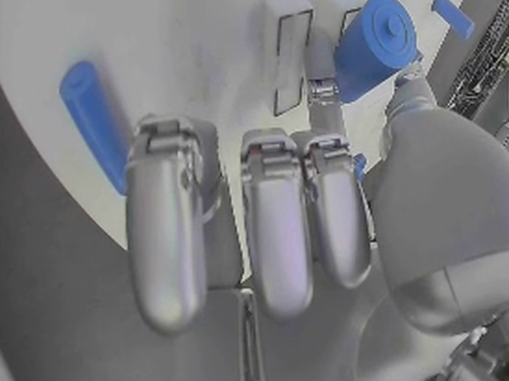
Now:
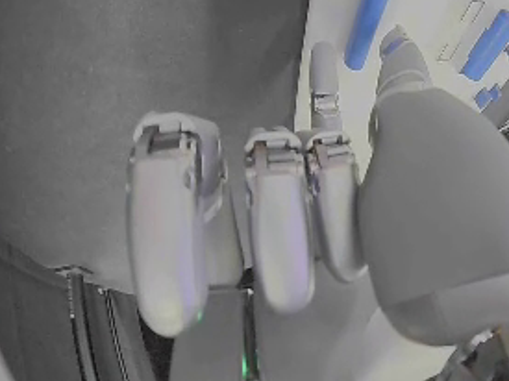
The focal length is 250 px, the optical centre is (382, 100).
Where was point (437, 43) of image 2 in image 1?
[270, 95]
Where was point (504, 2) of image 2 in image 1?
out of view
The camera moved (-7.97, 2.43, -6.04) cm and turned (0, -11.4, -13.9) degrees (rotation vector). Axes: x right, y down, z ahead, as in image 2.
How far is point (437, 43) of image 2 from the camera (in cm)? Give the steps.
In image 1: (270, 95)
Lens distortion: too large to triangulate
Depth ≈ 20.4 cm
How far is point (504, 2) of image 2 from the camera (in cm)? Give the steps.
In image 1: out of view, so can't triangulate
Depth ≈ 21.6 cm
